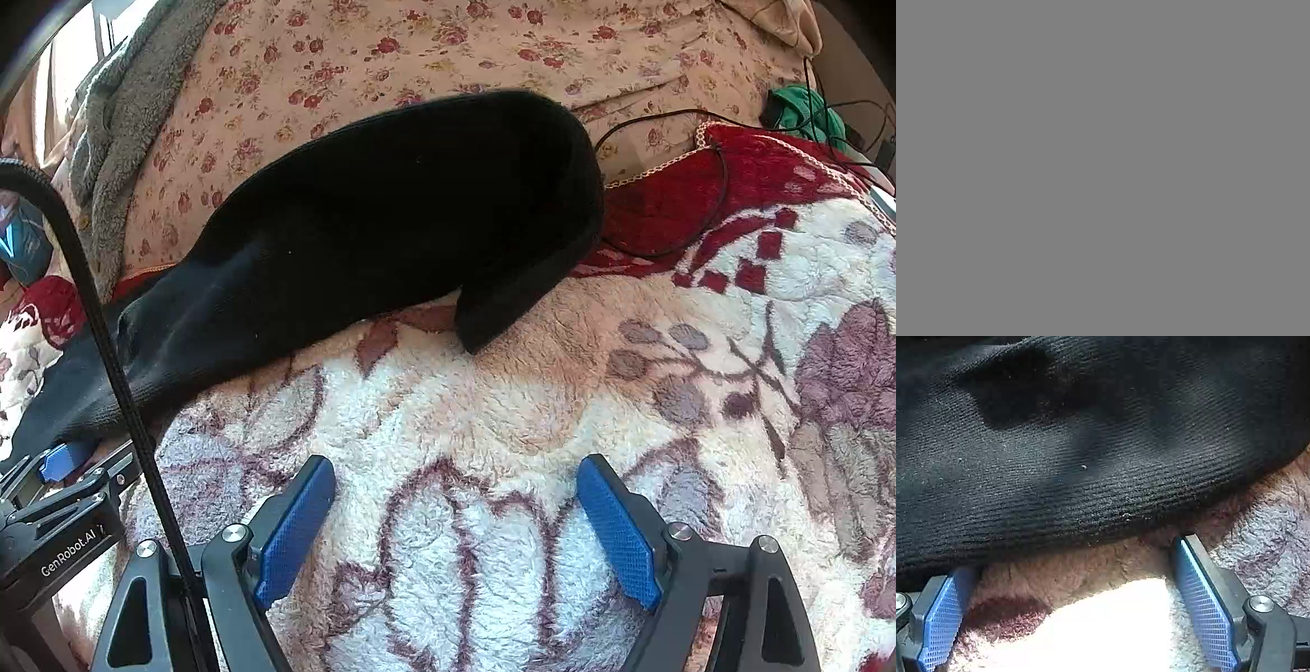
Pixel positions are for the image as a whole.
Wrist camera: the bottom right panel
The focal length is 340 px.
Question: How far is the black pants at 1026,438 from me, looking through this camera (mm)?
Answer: Roughly 124 millimetres.

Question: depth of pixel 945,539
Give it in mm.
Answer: It's roughly 91 millimetres from the lens.

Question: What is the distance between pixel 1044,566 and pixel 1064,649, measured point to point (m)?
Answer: That's roughly 0.029 metres.

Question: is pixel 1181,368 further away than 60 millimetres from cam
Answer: yes

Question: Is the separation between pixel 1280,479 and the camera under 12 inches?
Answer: yes

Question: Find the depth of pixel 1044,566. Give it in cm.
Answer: I'd estimate 11.1 centimetres.

